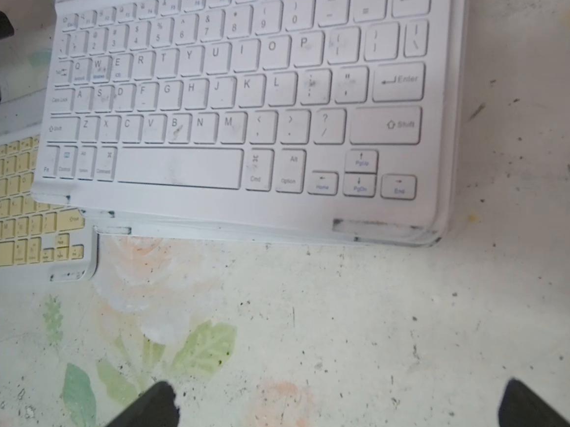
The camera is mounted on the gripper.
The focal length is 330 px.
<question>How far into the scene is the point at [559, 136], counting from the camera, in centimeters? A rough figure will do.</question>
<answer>14 cm.</answer>
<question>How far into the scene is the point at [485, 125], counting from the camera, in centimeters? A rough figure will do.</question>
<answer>15 cm.</answer>
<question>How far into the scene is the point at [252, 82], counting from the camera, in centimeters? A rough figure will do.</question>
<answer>17 cm.</answer>
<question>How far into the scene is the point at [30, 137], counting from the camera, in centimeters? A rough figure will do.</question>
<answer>32 cm.</answer>
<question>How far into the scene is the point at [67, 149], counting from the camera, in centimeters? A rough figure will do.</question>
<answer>23 cm.</answer>
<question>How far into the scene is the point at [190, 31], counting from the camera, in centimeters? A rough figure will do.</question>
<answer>19 cm.</answer>
